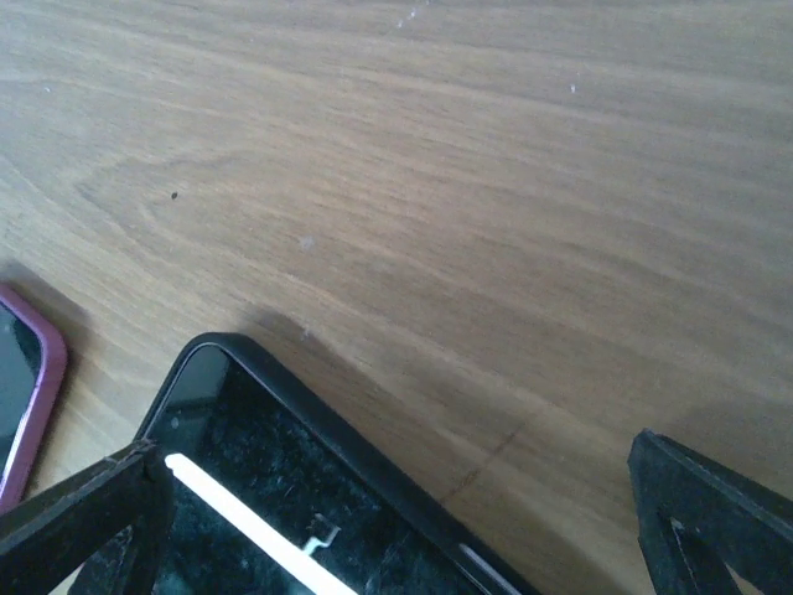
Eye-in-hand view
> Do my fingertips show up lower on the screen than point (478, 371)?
Yes
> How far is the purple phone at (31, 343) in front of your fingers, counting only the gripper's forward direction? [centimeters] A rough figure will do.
7 cm
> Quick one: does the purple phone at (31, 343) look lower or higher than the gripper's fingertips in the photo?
Higher
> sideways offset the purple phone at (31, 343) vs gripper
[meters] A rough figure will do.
Left 0.13 m
